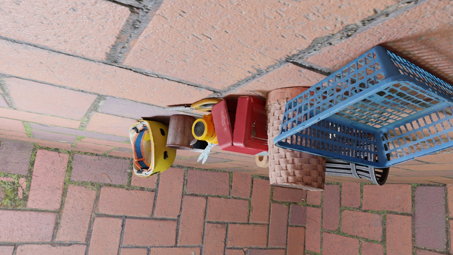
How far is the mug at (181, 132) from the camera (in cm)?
106.6
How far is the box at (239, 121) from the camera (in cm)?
82.9
